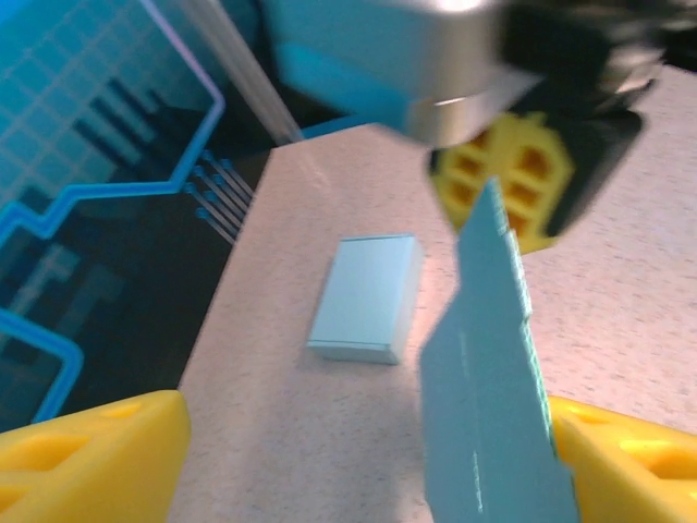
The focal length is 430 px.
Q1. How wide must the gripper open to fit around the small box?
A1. About 4.3 inches

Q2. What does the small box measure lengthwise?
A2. About 6.1 inches

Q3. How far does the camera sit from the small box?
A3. About 19.3 inches

